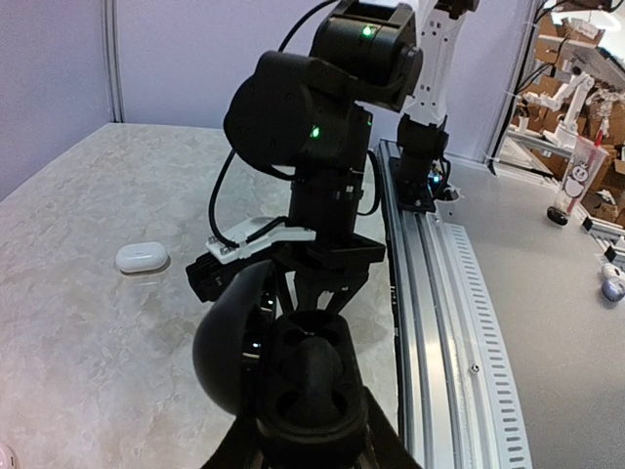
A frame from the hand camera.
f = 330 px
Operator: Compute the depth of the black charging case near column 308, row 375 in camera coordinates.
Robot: about 6.8 centimetres
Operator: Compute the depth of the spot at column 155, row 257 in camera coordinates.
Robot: about 37.3 centimetres
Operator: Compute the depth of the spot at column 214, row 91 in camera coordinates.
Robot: about 76.2 centimetres
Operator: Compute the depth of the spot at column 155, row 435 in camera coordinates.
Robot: about 22.6 centimetres
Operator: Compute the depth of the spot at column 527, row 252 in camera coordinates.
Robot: about 49.0 centimetres
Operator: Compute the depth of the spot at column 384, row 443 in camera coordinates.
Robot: about 6.8 centimetres
